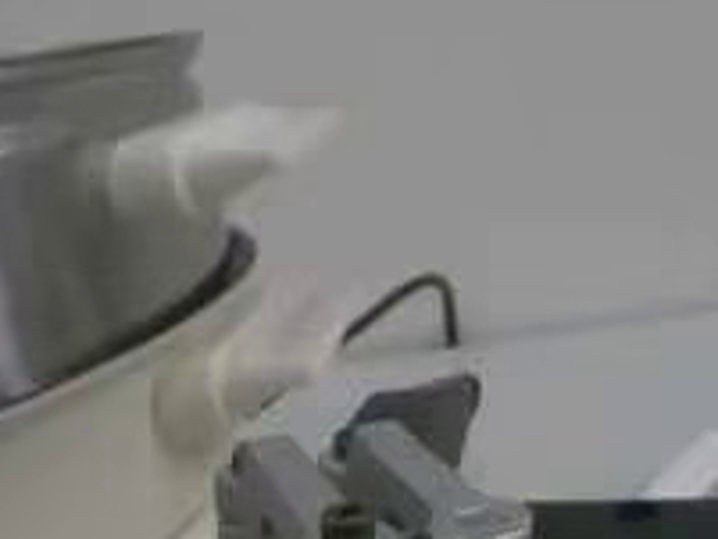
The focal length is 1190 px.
Can you tell if the surface at column 623, row 305 is closer to the camera than the surface at column 684, row 462?
no
More than 300 millimetres between the camera and the surface at column 684, row 408?
yes
Say which is more distant from the camera: the surface at column 33, row 12 or the surface at column 594, row 405. Answer in a sentence.
Measured from the camera, the farther of the surface at column 33, row 12 and the surface at column 594, row 405 is the surface at column 33, row 12.
depth of the surface at column 516, row 219
A rough figure will do. Answer in a sentence.
The distance between the lens and the surface at column 516, row 219 is 704 millimetres.
please estimate depth for the surface at column 662, row 537
A rough figure will do. Answer in a sentence.
Looking through the camera, the surface at column 662, row 537 is about 154 millimetres away.
